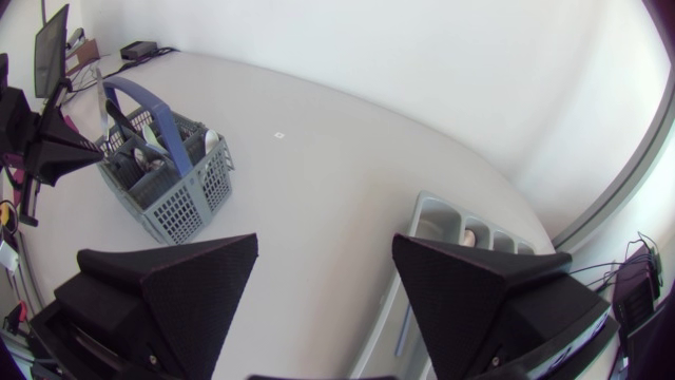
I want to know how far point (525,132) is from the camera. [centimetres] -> Roughly 48.9 centimetres from the viewpoint.
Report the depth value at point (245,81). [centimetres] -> Maybe 64.1 centimetres.
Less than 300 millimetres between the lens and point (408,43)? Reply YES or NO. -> NO
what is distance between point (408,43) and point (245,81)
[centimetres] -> It comes to 46.8 centimetres.
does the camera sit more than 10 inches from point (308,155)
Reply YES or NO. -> YES
